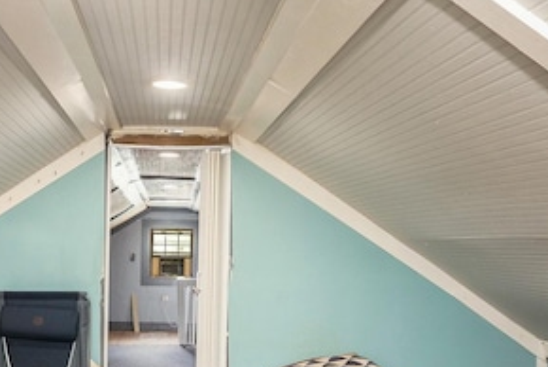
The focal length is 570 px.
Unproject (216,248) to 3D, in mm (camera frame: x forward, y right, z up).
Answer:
(3729, -388, -431)

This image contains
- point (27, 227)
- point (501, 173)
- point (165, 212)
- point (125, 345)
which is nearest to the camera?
point (501, 173)

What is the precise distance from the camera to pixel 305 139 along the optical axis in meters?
3.20

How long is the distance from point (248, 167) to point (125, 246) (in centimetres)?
617

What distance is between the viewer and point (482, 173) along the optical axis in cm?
234

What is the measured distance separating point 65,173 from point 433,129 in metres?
2.35

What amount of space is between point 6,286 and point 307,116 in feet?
7.10

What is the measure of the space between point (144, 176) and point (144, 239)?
10.6 ft

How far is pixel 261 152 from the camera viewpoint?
12.5 ft

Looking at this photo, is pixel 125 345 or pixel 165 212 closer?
pixel 125 345

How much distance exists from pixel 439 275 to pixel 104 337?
87.4 inches

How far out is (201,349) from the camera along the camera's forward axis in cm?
362

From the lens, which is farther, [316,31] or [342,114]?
[342,114]

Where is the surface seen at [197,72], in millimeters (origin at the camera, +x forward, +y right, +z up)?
(2698, -366, 502)

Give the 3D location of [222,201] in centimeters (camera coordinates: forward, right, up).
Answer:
(377, -35, -12)

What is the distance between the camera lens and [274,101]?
2.83 metres

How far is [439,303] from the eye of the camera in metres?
3.89

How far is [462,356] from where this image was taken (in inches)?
152

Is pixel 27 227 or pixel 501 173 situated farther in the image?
pixel 27 227

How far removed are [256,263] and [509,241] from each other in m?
1.54

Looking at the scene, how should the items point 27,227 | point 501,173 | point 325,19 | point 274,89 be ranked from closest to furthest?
point 325,19
point 501,173
point 274,89
point 27,227

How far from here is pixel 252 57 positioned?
2.50 m

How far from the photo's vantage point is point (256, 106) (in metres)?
3.04
